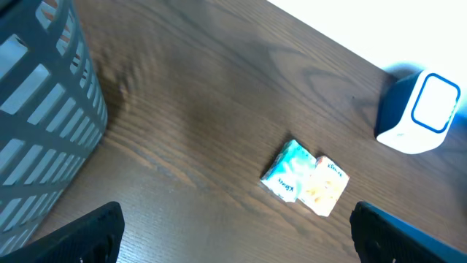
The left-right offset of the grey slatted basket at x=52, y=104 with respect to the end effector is 14.2 centimetres left.
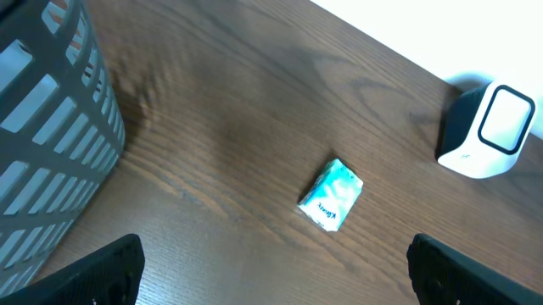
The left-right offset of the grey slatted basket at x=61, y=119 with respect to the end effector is 14.2 centimetres left.
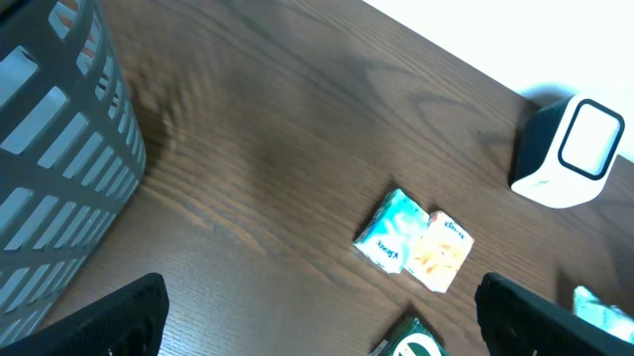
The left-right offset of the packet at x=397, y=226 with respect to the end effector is 8.1 centimetres right.
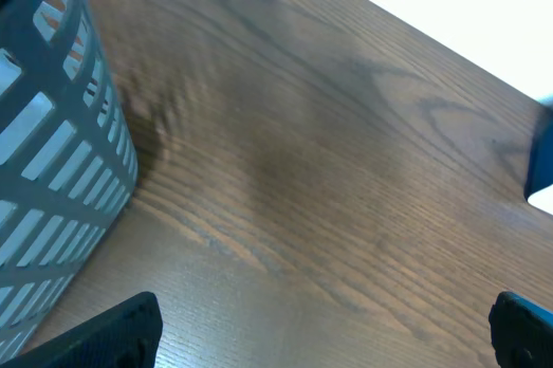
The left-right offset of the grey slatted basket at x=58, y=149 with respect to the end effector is 14.2 centimetres left.
